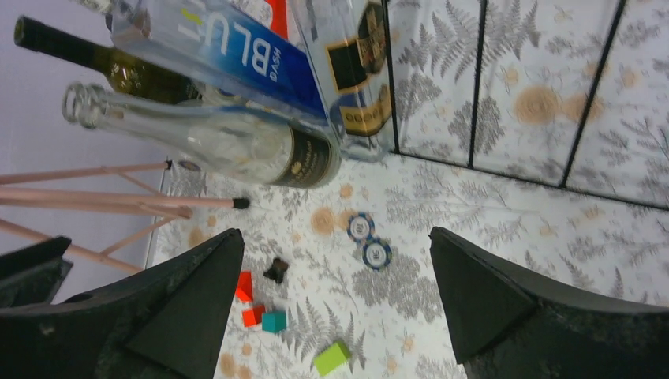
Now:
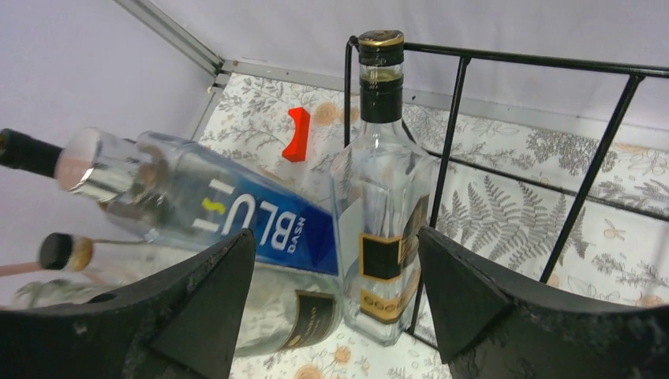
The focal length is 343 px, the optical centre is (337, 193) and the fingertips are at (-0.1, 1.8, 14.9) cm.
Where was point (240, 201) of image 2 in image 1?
[214, 18]
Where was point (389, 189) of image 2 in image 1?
out of view
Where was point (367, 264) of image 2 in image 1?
[338, 77]
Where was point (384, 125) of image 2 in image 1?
out of view
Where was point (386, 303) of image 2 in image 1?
[362, 113]
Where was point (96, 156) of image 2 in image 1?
out of view
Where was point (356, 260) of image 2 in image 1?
[330, 78]
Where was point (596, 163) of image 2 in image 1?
out of view
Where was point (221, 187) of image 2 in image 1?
[194, 1]
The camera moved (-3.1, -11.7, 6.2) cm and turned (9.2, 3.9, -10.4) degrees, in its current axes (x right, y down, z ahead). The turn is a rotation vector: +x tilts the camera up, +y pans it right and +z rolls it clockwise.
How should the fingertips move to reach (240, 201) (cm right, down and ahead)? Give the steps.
In image 1: (214, 18)
Lens distortion: small
Without the rotation = (214, 18) rotated by (-9.2, -3.9, 10.4) degrees = (224, 59)
Parallax in y = 59 - 201 = -142 px
Pixels from centre = 59 - 193 = -134 px
Depth = (focal length * move down - pixels from centre * move ahead) / parallax = (343 * (-11.7) - (-134) * 6.2) / (-142) = (-4013.1 - (-830.8)) / (-142) = -3182.3 / (-142) = 22.4 cm
Right of the camera = (x - centre x) * depth / focal length = (240 - 337) * 22.4 / 343 = -6.3 cm
Down from the camera = (y - centre y) * depth / focal length = (201 - 193) * 22.4 / 343 = 0.5 cm
Offset = (right, down, depth) - fingertips = (-6.3, 0.5, 22.4) - (-0.1, 1.8, 14.9) = (-6.2, -1.3, 7.5) cm
Between the fingers? no
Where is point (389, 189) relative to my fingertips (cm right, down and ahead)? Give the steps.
In image 1: out of view, so can't triangulate
Depth by eye ≈ 24.0 cm
Right of the camera = (x - centre x) * depth / focal length = (389 - 337) * 24.0 / 343 = 3.6 cm
Down from the camera = (y - centre y) * depth / focal length = (189 - 193) * 24.0 / 343 = -0.3 cm
Offset = (right, down, depth) - fingertips = (3.6, -0.3, 24.0) - (-0.1, 1.8, 14.9) = (3.7, -2.1, 9.1) cm
Between the fingers? no
